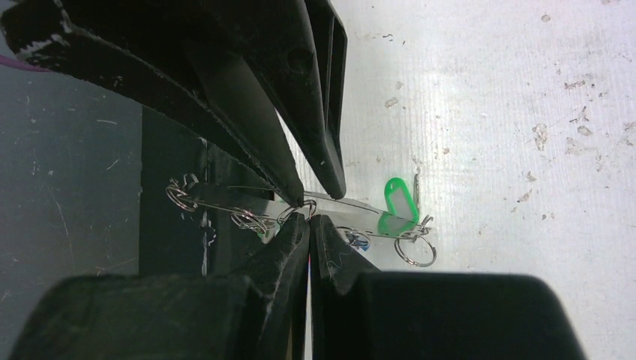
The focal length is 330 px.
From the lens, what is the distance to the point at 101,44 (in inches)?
3.09

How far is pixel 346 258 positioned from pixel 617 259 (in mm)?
274

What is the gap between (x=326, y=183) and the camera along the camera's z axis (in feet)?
0.48

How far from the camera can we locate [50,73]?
352 millimetres

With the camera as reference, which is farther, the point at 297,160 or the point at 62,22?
the point at 297,160

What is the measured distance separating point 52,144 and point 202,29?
0.35 meters

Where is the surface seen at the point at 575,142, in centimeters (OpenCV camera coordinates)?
(20.8, -3.0, 25.7)

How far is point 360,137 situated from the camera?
0.29 meters

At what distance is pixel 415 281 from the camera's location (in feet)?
0.11

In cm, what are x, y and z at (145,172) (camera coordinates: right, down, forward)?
(-16.8, -0.7, 32.0)

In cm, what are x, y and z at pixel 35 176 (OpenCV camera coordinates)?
(-29.9, -0.3, 34.3)

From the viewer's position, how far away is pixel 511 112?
0.27 metres

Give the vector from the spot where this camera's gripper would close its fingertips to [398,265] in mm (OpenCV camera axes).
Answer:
(73, 55, 127)

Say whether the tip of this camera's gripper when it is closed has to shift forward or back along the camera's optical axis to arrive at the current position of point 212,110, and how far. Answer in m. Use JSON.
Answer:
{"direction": "back", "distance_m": 0.039}

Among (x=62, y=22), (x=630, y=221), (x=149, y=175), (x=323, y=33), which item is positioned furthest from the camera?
(x=149, y=175)

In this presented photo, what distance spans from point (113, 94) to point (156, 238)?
157 millimetres

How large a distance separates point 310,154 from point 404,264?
18.3 centimetres

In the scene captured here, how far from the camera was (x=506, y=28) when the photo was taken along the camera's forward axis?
0.28 m

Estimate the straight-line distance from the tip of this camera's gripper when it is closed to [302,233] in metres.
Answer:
0.03

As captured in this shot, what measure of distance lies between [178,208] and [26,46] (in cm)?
25.1

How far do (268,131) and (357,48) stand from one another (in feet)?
0.66

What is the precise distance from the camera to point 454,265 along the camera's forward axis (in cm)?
26.5

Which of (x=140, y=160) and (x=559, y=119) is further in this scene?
(x=140, y=160)

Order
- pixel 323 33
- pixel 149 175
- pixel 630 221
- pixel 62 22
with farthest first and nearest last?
pixel 149 175 > pixel 630 221 > pixel 323 33 > pixel 62 22

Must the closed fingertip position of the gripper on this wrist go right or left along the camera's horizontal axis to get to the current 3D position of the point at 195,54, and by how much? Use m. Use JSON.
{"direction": "left", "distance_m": 0.033}

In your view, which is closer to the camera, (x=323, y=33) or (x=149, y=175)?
(x=323, y=33)

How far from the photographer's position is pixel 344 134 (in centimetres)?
29.0
